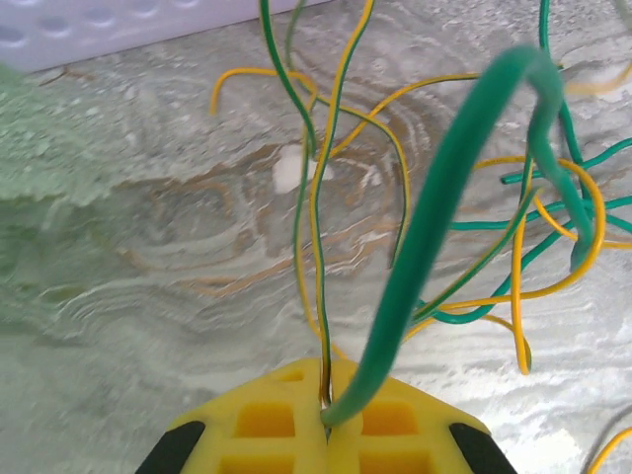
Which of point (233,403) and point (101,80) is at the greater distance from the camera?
Point (101,80)
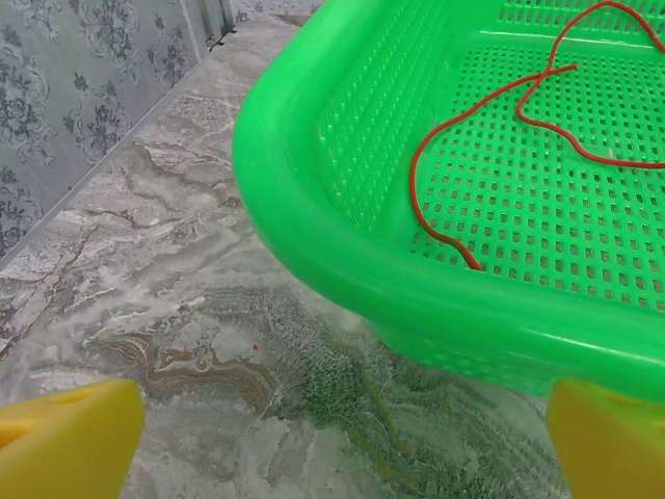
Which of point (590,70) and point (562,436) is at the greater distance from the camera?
Point (590,70)
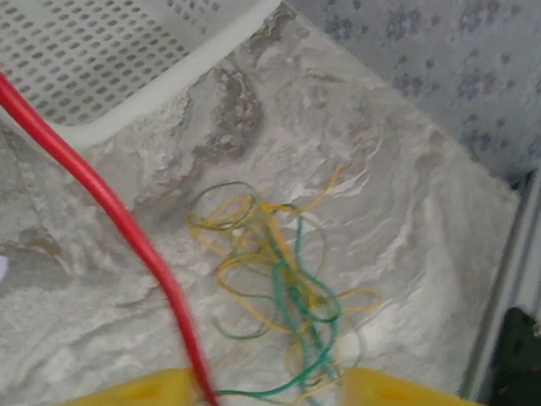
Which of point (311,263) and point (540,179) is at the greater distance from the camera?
Point (540,179)
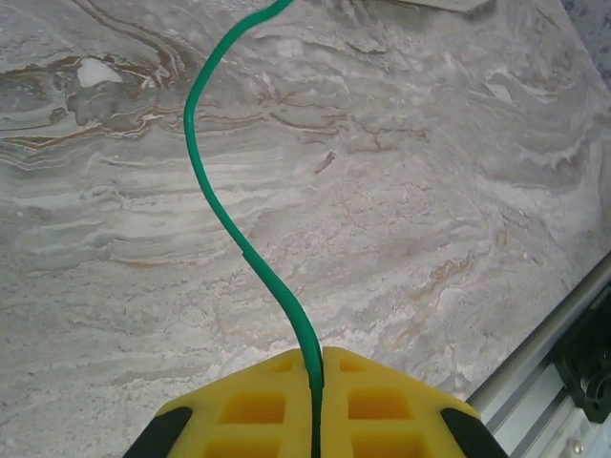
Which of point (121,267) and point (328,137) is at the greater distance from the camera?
Point (328,137)
